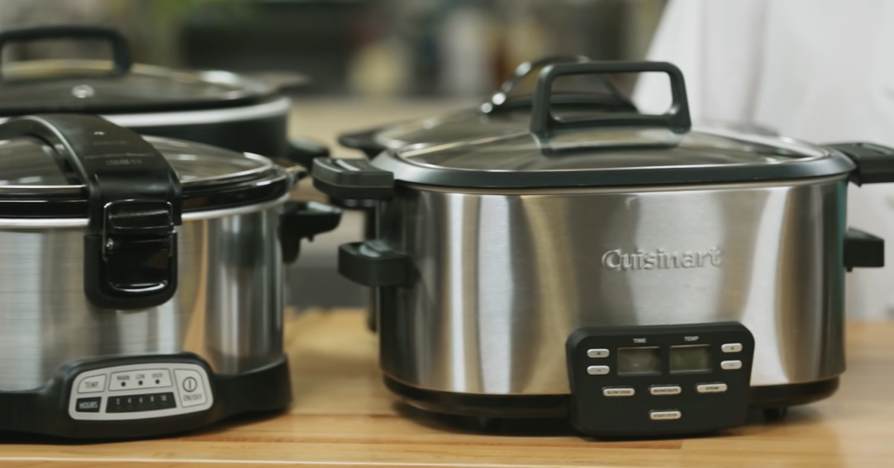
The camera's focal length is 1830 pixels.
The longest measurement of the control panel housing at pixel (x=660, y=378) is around 0.4 ft.
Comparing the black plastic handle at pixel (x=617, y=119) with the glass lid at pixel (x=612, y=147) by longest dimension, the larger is the glass lid.
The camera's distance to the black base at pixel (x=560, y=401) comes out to 4.4 ft.
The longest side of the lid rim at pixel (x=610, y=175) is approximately 1.1 ft.
